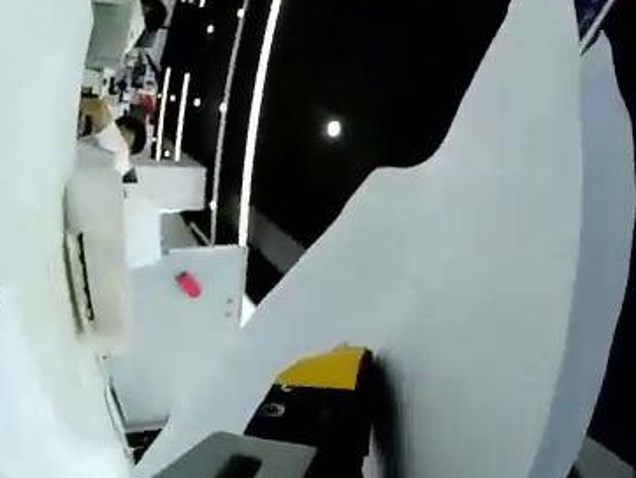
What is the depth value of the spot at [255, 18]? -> 445 centimetres
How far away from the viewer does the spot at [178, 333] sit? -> 135 centimetres
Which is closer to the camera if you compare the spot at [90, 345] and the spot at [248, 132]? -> The spot at [90, 345]
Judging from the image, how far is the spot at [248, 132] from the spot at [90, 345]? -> 399 centimetres
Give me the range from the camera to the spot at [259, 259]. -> 458 centimetres
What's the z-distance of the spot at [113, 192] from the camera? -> 73 centimetres
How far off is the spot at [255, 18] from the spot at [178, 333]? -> 460 centimetres
